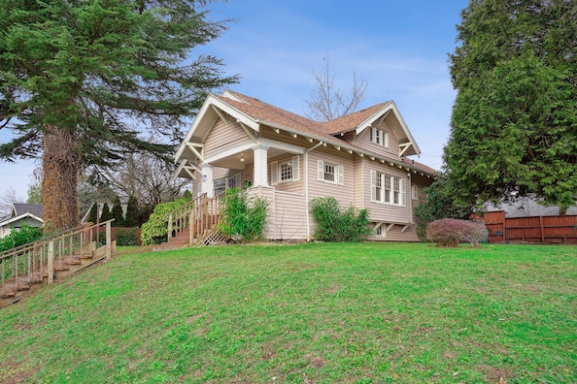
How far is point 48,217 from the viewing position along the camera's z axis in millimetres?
13585

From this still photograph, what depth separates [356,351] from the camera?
12.6ft

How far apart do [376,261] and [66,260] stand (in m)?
7.95

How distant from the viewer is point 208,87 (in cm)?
1770

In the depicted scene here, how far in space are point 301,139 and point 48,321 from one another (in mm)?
9544

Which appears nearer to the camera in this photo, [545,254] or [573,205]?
[545,254]

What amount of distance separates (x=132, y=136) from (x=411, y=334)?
16.3m

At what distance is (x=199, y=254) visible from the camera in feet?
33.3

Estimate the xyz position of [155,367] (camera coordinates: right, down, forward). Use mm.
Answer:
(-1507, 1992, 4296)

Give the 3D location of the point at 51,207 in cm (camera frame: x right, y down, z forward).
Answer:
(-855, 54, 1360)

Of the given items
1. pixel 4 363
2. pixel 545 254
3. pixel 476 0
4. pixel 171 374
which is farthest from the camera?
pixel 476 0

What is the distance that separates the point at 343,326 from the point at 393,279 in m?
2.05

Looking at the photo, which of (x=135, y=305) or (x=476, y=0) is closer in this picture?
(x=135, y=305)

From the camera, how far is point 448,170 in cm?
1760

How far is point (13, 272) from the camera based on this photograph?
10.1 metres

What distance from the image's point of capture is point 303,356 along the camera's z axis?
3.90 meters

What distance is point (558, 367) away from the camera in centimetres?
333

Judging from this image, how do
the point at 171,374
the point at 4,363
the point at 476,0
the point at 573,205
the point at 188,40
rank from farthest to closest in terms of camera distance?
1. the point at 476,0
2. the point at 188,40
3. the point at 573,205
4. the point at 4,363
5. the point at 171,374

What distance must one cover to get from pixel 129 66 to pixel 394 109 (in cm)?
1174

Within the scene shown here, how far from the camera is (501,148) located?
46.5 feet

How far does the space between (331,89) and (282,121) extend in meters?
19.5

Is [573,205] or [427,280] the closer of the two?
[427,280]

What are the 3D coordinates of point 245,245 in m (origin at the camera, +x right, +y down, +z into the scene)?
(-1.33, 1.65, 11.60)
